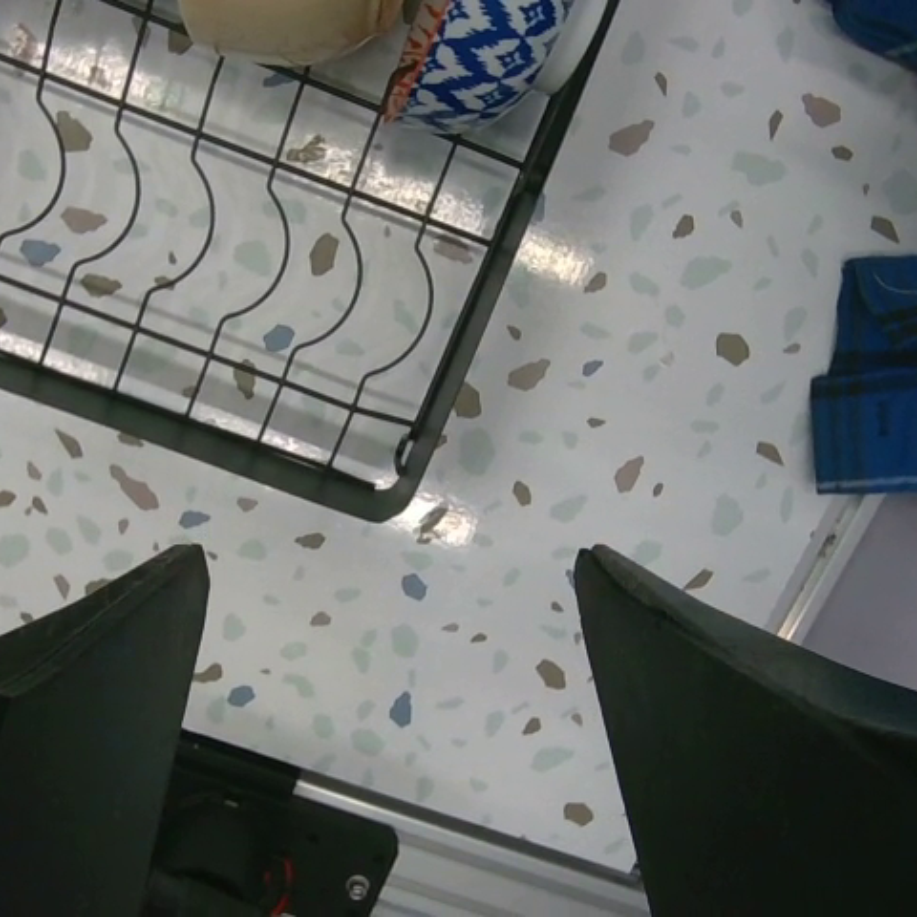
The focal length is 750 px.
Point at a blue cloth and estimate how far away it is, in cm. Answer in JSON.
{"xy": [900, 402], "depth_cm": 35.4}
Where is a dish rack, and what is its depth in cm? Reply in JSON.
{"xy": [165, 239], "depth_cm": 35.7}
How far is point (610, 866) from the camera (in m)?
0.44
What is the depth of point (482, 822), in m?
0.43
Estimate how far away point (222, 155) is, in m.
0.35
